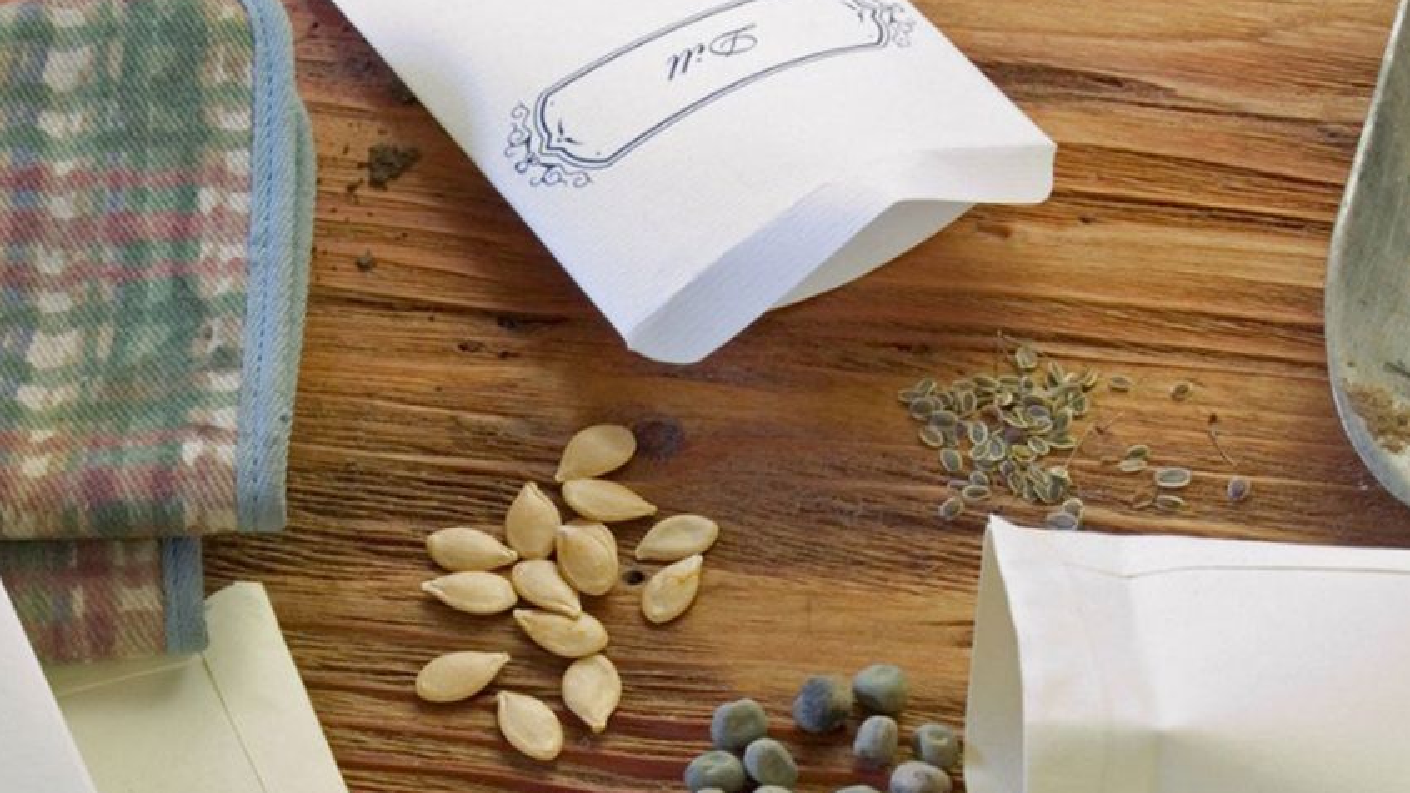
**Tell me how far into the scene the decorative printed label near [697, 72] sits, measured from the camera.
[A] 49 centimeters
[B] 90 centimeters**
A

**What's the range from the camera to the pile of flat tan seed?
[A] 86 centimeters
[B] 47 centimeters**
B

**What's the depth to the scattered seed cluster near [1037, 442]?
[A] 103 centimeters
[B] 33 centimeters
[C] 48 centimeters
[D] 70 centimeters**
C

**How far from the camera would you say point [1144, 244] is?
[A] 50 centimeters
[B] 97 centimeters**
A

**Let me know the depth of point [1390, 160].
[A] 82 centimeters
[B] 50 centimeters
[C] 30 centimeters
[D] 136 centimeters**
B

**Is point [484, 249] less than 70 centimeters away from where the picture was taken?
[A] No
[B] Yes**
B

